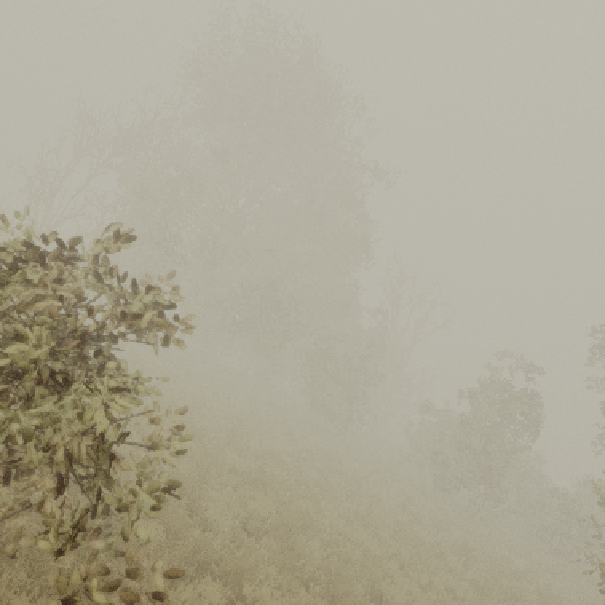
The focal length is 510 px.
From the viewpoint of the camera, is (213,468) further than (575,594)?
No

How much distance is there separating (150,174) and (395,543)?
65.5ft

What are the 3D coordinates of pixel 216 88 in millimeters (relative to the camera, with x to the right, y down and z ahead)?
(-4160, -10323, 23453)

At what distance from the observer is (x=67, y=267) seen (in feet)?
15.2

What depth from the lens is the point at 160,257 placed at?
22.5m

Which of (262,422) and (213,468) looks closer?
(213,468)

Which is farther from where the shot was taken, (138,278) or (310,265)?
(310,265)

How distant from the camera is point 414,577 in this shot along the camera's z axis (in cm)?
1100

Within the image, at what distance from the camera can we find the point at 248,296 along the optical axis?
22.5m

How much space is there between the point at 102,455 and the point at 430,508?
55.3 feet

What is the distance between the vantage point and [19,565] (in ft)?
17.8

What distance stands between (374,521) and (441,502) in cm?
838

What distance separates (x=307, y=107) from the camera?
82.1 ft

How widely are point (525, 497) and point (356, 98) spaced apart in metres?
21.0

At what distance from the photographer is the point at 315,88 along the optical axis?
2613cm

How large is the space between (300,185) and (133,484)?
23.5 meters

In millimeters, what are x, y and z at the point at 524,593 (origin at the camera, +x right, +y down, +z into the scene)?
(5146, 6699, 12938)

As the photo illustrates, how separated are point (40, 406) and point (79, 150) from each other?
80.5 feet

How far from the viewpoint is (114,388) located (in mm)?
4554

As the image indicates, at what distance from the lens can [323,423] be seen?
26645 millimetres

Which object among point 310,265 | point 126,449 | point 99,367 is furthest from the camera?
point 310,265

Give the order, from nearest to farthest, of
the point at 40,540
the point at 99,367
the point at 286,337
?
1. the point at 40,540
2. the point at 99,367
3. the point at 286,337

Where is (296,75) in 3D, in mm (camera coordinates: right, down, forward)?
(-341, -11290, 24323)
